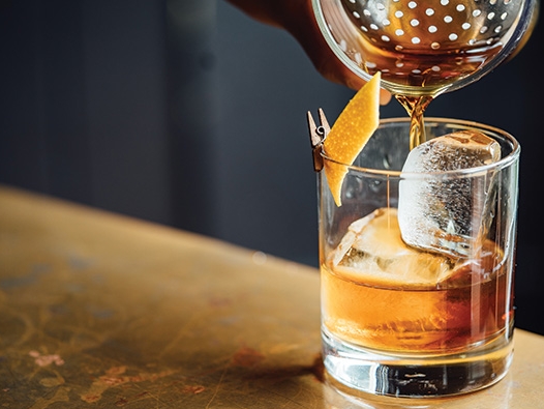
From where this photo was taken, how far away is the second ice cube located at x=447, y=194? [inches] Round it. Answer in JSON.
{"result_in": 22}
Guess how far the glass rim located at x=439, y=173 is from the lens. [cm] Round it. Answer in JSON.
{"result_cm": 54}
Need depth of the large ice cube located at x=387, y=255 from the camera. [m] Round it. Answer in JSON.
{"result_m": 0.57}
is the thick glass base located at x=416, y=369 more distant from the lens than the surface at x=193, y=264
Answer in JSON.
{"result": false}
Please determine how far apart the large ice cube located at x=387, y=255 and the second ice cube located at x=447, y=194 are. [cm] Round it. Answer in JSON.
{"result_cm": 4}
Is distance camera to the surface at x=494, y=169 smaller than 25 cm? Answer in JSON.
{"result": false}
